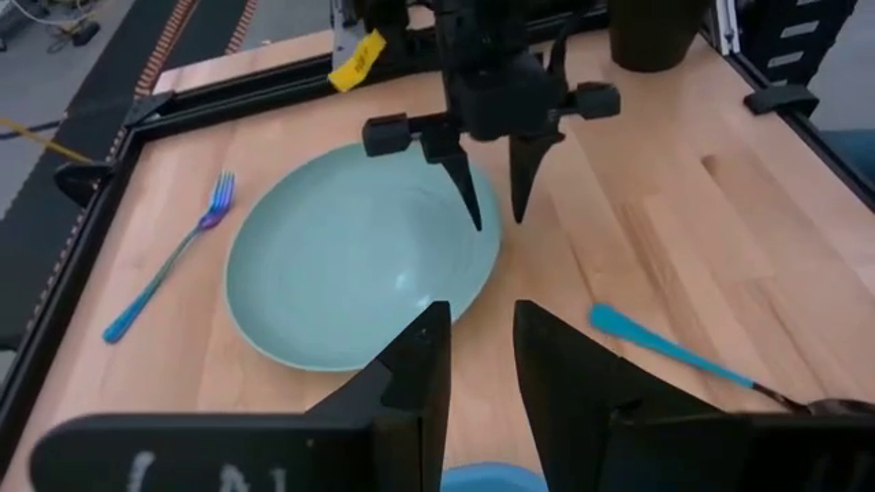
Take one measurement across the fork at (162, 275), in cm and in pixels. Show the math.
Physical size ≈ 20.6 cm
Edge pixels: (112, 344), (235, 178)
Size in the image = sqrt((235 - 112)^2 + (344 - 178)^2) = 207 px
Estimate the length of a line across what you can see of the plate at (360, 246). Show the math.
Physical size ≈ 24.3 cm
Edge pixels: (233, 316), (490, 186)
Size in the image = sqrt((490 - 233)^2 + (316 - 186)^2) = 288 px
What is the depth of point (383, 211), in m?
0.434
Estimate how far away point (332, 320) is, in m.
0.373
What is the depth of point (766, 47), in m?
0.598
